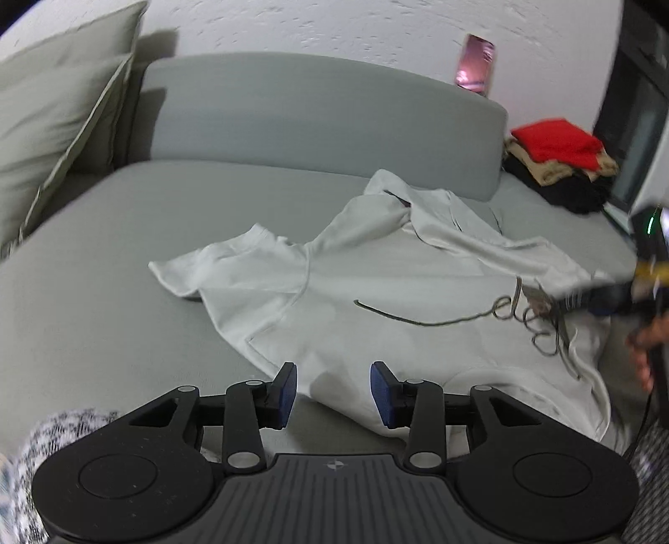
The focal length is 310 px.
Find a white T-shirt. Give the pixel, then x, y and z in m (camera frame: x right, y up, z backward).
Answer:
(376,285), at (0.035, 0.014, -0.311)

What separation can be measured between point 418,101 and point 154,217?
0.55m

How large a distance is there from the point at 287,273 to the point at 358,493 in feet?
0.90

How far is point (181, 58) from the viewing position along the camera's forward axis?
48.9 centimetres

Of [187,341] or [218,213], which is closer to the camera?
[187,341]

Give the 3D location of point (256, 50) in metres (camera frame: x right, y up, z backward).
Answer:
(-0.214, 0.626, -0.586)

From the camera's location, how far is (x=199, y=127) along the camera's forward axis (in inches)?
22.31

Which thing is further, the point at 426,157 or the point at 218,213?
the point at 426,157

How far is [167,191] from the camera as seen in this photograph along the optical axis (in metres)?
0.48

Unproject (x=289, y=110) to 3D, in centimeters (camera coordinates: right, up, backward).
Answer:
(-10.5, 38.9, -56.0)

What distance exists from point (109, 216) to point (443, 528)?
0.56 m

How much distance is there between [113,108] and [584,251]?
0.97m

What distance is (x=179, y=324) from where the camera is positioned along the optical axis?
0.27 metres

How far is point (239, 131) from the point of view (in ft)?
1.90

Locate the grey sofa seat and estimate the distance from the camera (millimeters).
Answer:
[104, 301], 276 millimeters

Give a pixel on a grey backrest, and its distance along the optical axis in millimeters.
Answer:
(317,112), 564 millimeters

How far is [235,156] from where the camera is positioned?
0.61m

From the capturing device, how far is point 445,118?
1.854 ft

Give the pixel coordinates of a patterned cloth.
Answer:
[50, 443]

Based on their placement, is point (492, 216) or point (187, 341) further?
point (492, 216)

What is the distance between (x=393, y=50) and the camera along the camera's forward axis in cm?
58.2
